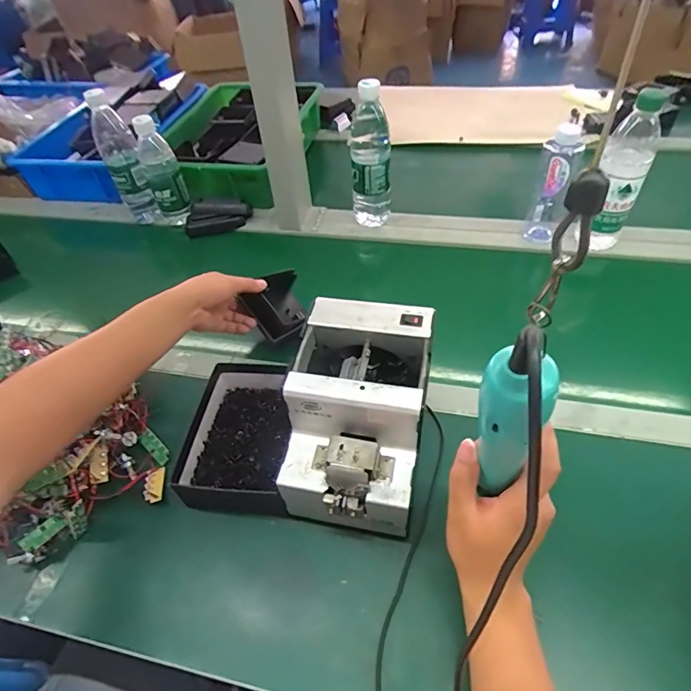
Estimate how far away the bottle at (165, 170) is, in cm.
80.2
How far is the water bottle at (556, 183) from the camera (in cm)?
71.0
